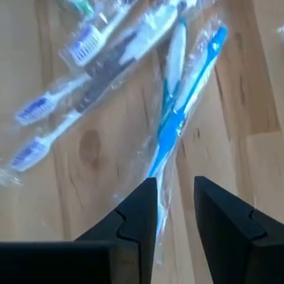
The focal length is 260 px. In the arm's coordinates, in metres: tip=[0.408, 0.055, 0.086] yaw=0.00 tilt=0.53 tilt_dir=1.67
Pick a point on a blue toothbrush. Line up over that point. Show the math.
Blue toothbrush: at (184, 95)
Spot straight below the gripper: (175, 185)
Gap right in the picture ≈ 0.007 m
Gap up in the picture ≈ 0.068 m
Picture right, in the arm's axes = (cos(yaw), sin(yaw)) = (cos(0.00), sin(0.00)) = (1.000, 0.000)
Picture up, in the arm's axes = (-sin(yaw), cos(yaw)) = (0.000, 1.000)
Move = gap right × picture right + gap up × picture up = 0.007 × (1.000, 0.000) + 0.068 × (0.000, 1.000) = (0.007, 0.068) m
New position = tip + move = (0.408, 0.055) + (0.007, 0.068) = (0.415, 0.123) m
Length of the move = √(0.007² + 0.068²) = 0.068 m
Lined up before moving (within 0.02 m)? 0.068 ≥ 0.02, so no
